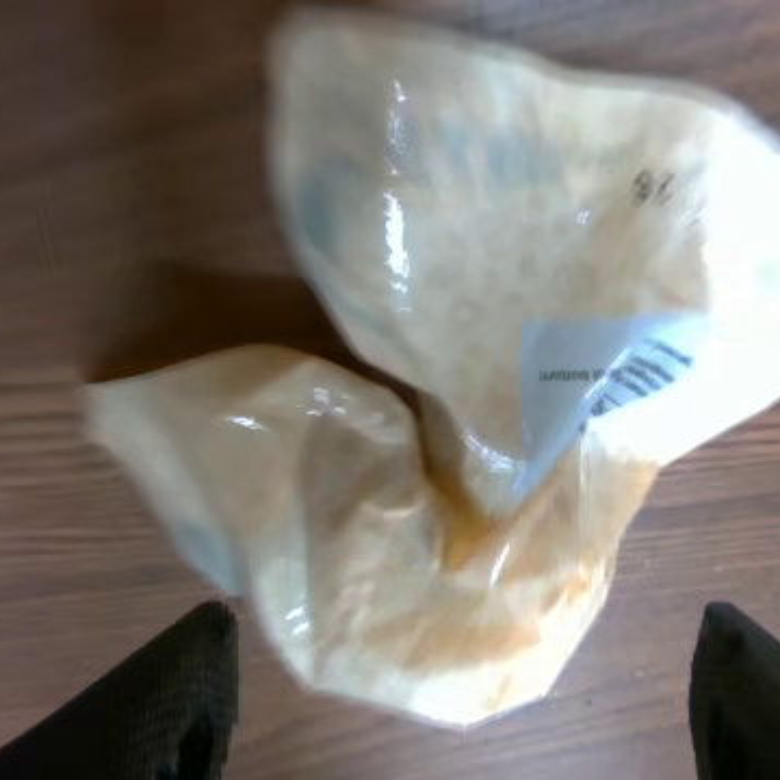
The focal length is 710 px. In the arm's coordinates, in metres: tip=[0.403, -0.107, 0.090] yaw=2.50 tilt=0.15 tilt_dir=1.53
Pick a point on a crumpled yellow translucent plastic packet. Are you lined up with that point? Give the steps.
Crumpled yellow translucent plastic packet: at (475, 412)
Going straight down, the gripper lands at: (422, 322)
Gap right in the image ≈ 0.007 m
Gap up in the image ≈ 0.010 m, after correcting for the viewing angle (in raw pixels, the point is below the landing spot)
Image right, in the arm's axes = (cos(yaw), sin(yaw)) = (cos(2.50), sin(2.50)) = (-0.801, 0.598)
Image up, in the arm's axes = (-sin(yaw), cos(yaw)) = (-0.598, -0.801)
Move = gap right × image right + gap up × image up = 0.007 × (-0.801, 0.598) + 0.010 × (-0.598, -0.801) = (-0.012, -0.004) m
New position = tip + move = (0.403, -0.107) + (-0.012, -0.004) = (0.391, -0.111) m
Distance to move = √((-0.012)² + (-0.004)²) = 0.013 m
Lined up (within 0.02 m)? 0.013 < 0.02, so yes
